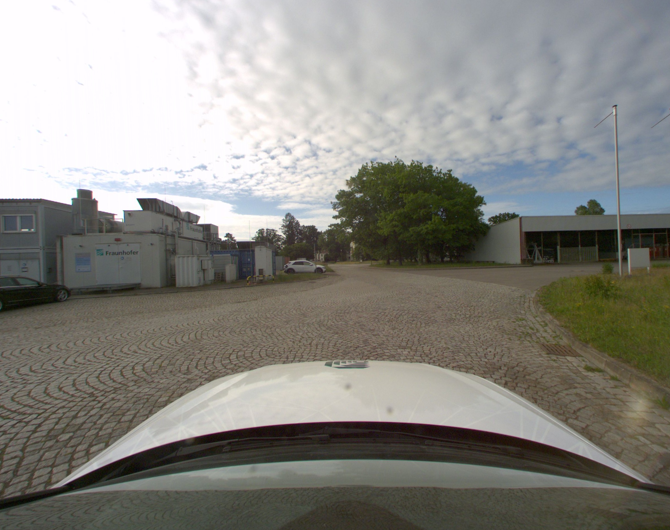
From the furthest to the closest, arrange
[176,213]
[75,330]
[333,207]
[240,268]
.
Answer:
1. [333,207]
2. [240,268]
3. [176,213]
4. [75,330]

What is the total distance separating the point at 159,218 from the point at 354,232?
30.6m

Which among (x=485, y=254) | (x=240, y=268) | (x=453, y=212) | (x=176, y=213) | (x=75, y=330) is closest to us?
(x=75, y=330)

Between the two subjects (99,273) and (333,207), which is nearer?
(99,273)

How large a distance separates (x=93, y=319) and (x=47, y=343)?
14.5 ft

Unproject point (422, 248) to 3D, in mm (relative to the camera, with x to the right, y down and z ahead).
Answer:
(11862, -2232, 35442)

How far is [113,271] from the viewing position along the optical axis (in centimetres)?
1741

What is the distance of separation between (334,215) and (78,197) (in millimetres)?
32833

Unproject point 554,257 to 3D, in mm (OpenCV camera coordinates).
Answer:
(27877, -958, 32924)

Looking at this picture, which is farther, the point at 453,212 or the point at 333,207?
the point at 333,207

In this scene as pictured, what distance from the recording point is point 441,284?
46.0 feet

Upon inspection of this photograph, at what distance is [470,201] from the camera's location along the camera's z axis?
108 feet

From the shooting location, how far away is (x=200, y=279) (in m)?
18.4

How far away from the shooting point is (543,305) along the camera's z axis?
710 centimetres

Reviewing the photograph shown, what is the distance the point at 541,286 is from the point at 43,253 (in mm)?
27382

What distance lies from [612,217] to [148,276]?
158ft

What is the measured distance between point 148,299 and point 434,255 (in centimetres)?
4242

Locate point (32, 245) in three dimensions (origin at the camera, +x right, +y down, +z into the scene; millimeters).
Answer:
(-18444, -1164, 16937)

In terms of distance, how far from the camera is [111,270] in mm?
17378

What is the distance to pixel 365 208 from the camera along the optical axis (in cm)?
4007

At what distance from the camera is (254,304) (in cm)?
1041

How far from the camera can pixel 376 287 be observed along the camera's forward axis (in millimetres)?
14227

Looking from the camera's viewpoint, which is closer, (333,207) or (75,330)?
(75,330)
